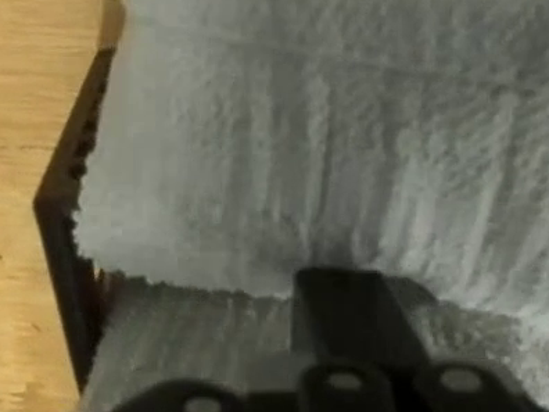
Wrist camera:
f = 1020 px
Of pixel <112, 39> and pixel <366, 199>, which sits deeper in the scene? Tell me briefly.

Pixel <112, 39> is more distant.

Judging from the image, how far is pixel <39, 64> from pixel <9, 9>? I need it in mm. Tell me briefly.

19 mm

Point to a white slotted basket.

The camera can't see the white slotted basket from here.

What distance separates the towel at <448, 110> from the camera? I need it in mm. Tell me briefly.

I'd say 161 mm.

